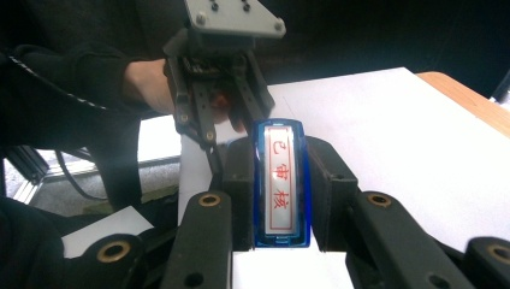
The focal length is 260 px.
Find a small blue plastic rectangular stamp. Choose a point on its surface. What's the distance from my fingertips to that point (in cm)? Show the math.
Where the fingertips would meet: pixel (275, 159), depth ~ 11.2 cm
Small blue plastic rectangular stamp: pixel (282, 208), depth ~ 8.8 cm
Ahead = object depth - fingertip depth = 8.8 - 11.2 = -2.4 cm
Right of the fingertips ~ 0.0 cm
Down from the fingertips ~ 1.5 cm
Total distance = sqrt(ahead**2 + right**2 + down**2) = sqrt((-2.4)**2 + 0.0**2 + 1.5**2) = 2.8 cm
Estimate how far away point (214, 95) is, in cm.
22.4
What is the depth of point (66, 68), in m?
0.277
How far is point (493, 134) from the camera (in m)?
0.406
